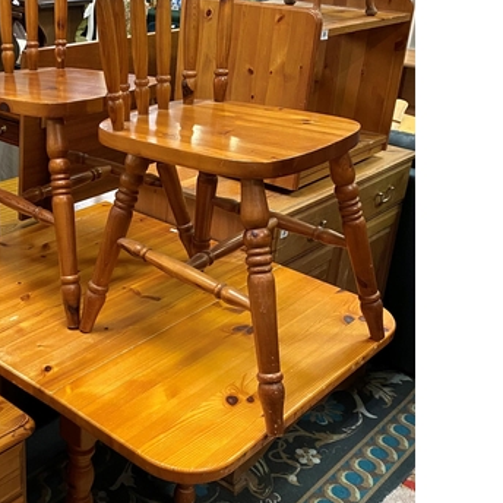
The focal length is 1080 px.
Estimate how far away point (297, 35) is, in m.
2.339
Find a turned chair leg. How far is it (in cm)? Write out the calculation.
Pixel: (262, 300)
Edges: (253, 180), (274, 435)
Apparent size = √((274 − 253)² + (435 − 180)²) = 256 px
True size ≈ 41.0 cm
Depth = focal length × true size ÷ apparent size = 1080 × 41.0 ÷ 256 = 173.0 cm
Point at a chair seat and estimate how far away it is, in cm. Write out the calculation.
Pixel: (231, 139)
Edges: (100, 133), (357, 139)
Apparent size = √((357 − 100)² + (139 − 133)²) = 257 px
True size ≈ 43.9 cm
Depth = focal length × true size ÷ apparent size = 1080 × 43.9 ÷ 257 = 184.5 cm
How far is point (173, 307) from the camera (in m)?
2.134
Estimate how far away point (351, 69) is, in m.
2.852
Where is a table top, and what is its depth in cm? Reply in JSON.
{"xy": [135, 344], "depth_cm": 199.7}
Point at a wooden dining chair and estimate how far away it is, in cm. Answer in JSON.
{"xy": [206, 132], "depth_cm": 187.4}
